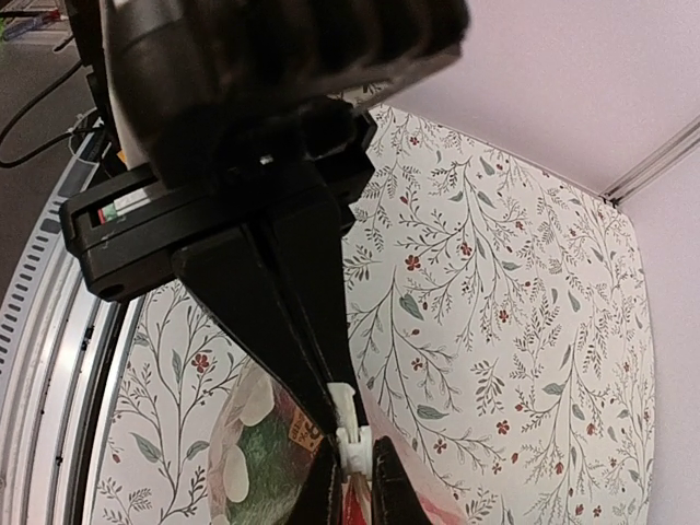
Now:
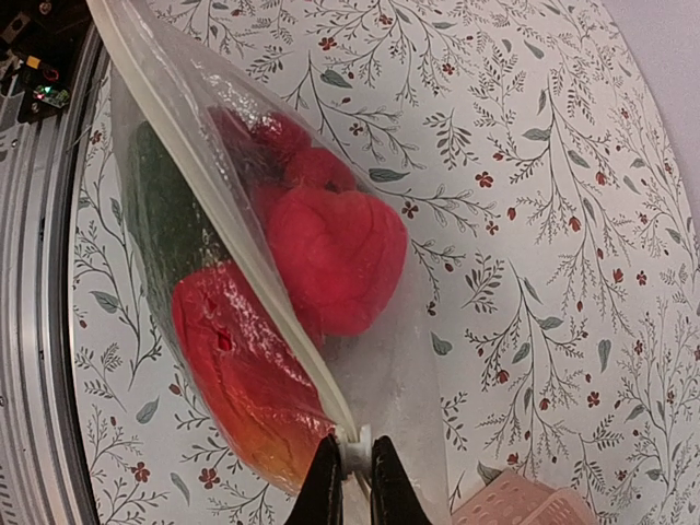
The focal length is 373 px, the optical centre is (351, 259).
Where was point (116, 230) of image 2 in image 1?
[173, 386]
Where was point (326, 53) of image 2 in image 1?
[409, 273]
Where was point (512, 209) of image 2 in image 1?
[516, 454]
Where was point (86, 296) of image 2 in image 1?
[126, 435]
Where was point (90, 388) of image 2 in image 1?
[109, 516]
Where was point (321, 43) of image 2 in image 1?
[407, 260]
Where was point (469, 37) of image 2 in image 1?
[527, 283]
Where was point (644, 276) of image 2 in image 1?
[600, 509]
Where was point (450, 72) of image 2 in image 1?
[503, 320]
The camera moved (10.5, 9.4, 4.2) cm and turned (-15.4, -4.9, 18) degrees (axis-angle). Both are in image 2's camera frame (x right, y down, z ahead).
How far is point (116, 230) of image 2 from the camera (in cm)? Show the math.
In image 1: (173, 386)
Lens distortion: too large to triangulate
Depth ≈ 28.2 cm
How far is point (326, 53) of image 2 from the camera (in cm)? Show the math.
In image 1: (409, 273)
Lens distortion: too large to triangulate
Depth ≈ 33.3 cm
